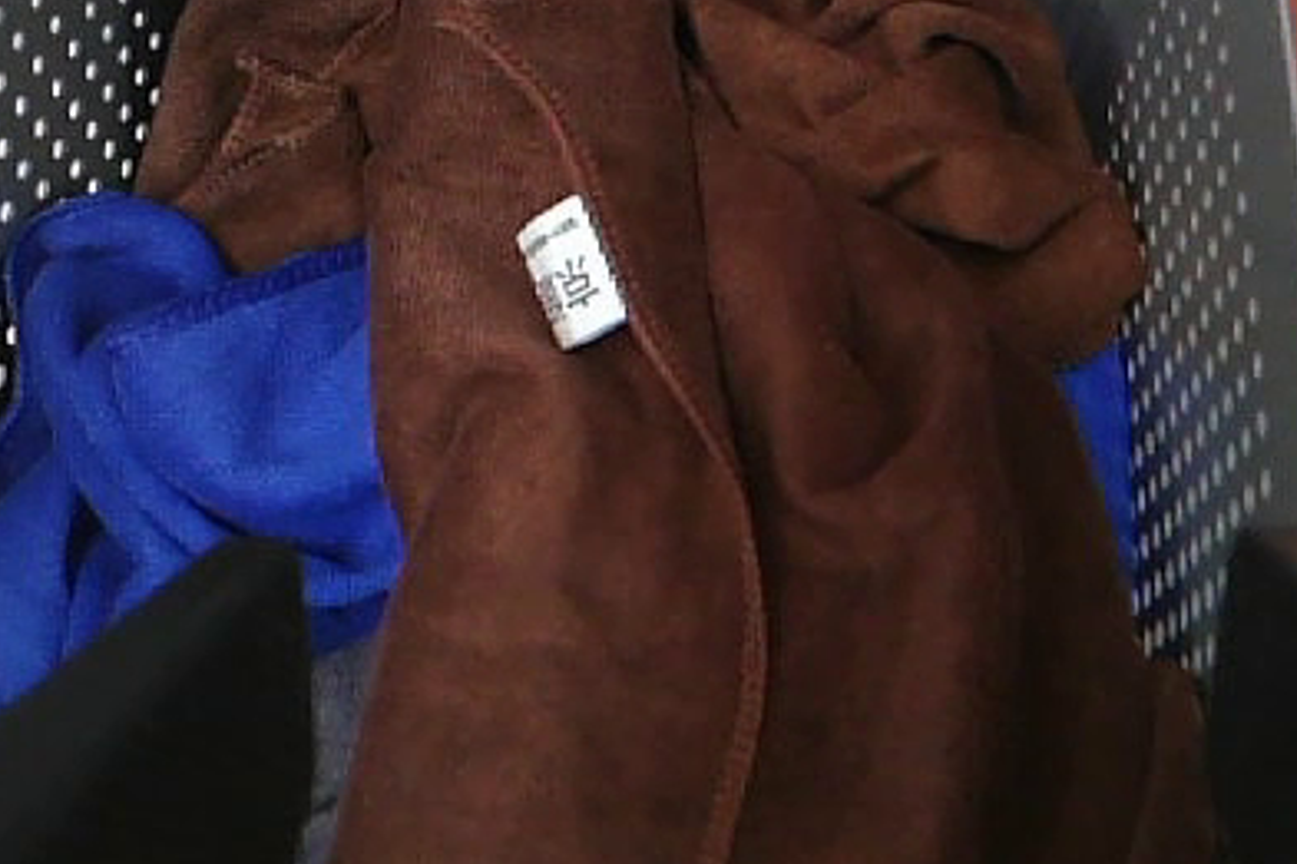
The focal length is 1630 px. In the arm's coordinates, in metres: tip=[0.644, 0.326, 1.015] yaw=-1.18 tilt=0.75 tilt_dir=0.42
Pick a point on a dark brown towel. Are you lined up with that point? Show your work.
Dark brown towel: pixel (779, 763)
Going straight down, the gripper lands at: (748, 793)
Gap right in the image ≈ 0.006 m
Gap up in the image ≈ 0.006 m
Image right, in the arm's axes = (cos(yaw), sin(yaw)) = (cos(-1.18), sin(-1.18)) = (0.381, -0.925)
Image up, in the arm's axes = (-sin(yaw), cos(yaw)) = (0.925, 0.381)
Move = gap right × image right + gap up × image up = 0.006 × (0.381, -0.925) + 0.006 × (0.925, 0.381) = (0.008, -0.003) m
Goal = tip + move = (0.644, 0.326) + (0.008, -0.003) = (0.652, 0.323) m
Distance to move = √(0.008² + (-0.003)²) = 0.009 m
Lined up (within 0.02 m)? 0.009 < 0.02, so yes
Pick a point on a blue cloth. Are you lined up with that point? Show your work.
Blue cloth: pixel (190, 412)
Going straight down, the gripper lands at: (748, 793)
Gap right in the image ≈ -0.111 m
Gap up in the image ≈ 0.072 m
Image right, in the arm's axes = (cos(yaw), sin(yaw)) = (cos(-1.18), sin(-1.18)) = (0.381, -0.925)
Image up, in the arm's axes = (-sin(yaw), cos(yaw)) = (0.925, 0.381)
Move = gap right × image right + gap up × image up = -0.111 × (0.381, -0.925) + 0.072 × (0.925, 0.381) = (0.024, 0.130) m
Goal = tip + move = (0.644, 0.326) + (0.024, 0.130) = (0.668, 0.456) m
Distance to move = √(0.024² + 0.130²) = 0.132 m
Lined up (within 0.02 m)? 0.132 ≥ 0.02, so no
